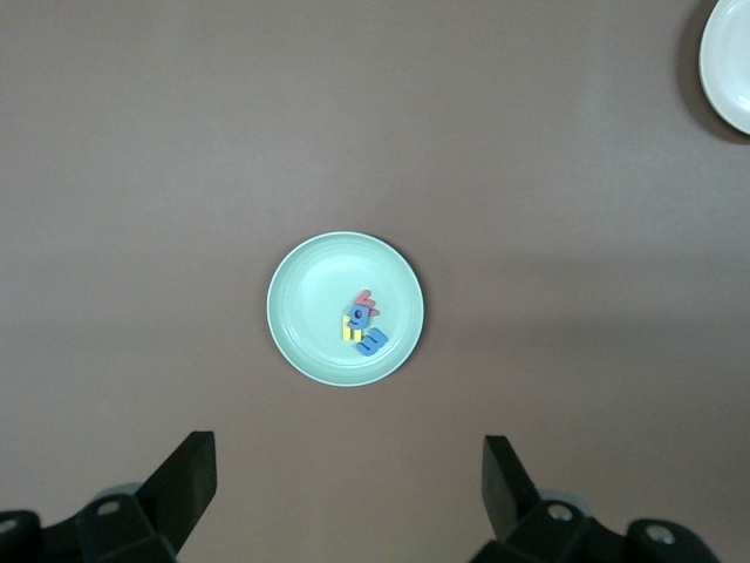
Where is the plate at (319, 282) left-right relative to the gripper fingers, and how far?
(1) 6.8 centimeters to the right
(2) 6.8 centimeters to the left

2

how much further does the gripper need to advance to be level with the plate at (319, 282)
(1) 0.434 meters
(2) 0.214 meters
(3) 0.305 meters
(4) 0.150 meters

1

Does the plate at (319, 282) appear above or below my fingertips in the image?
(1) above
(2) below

1

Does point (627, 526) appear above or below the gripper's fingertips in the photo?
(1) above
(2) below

2

